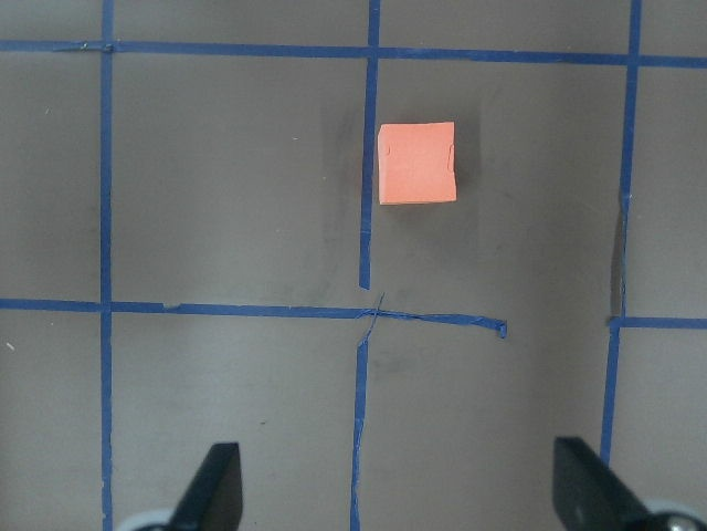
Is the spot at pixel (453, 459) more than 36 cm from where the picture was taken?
Yes.
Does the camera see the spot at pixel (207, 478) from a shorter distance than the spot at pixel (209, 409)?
Yes.
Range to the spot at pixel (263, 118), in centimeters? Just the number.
46.8
